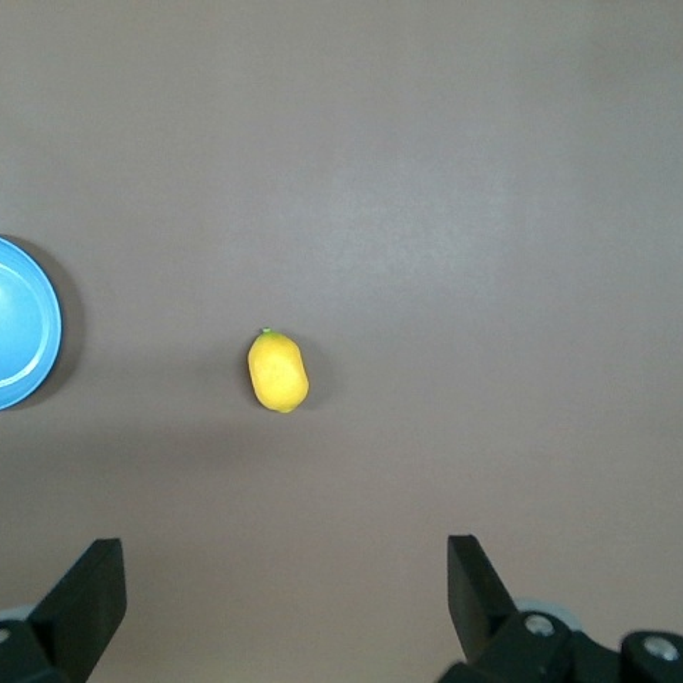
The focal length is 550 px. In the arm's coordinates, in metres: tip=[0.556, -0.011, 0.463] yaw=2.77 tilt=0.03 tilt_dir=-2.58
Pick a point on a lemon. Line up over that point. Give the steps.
Lemon: pixel (278, 372)
Where the gripper would land: (302, 363)
Gap right in the picture ~ -0.026 m
Gap up in the picture ~ -0.006 m
Picture right, in the arm's axes = (cos(yaw), sin(yaw)) = (cos(2.77), sin(2.77)) = (-0.932, 0.363)
Picture up, in the arm's axes = (-sin(yaw), cos(yaw)) = (-0.363, -0.932)
Move = gap right * picture right + gap up * picture up = -0.026 * (-0.932, 0.363) + (-0.006) * (-0.363, -0.932) = (0.026, -0.004) m
Goal = tip + move = (0.556, -0.011) + (0.026, -0.004) = (0.582, -0.015) m
Distance to move = sqrt(0.026**2 + (-0.004)**2) = 0.026 m
Already lined up (within 0.02 m)? 0.026 >= 0.02, so no
